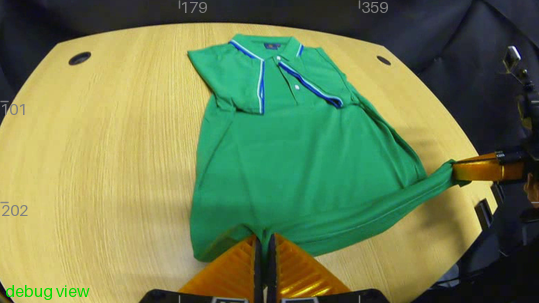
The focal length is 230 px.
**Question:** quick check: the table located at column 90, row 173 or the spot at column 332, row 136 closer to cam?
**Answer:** the table located at column 90, row 173

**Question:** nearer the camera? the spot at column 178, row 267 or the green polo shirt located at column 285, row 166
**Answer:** the spot at column 178, row 267

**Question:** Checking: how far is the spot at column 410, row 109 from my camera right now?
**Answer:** 447 mm

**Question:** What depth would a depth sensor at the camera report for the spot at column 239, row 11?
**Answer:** 473 mm

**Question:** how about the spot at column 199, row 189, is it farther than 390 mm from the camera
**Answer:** no

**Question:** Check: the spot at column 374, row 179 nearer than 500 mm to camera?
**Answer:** yes

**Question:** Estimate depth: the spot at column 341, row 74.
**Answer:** 431 mm

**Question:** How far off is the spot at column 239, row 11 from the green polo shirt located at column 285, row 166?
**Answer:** 492 mm

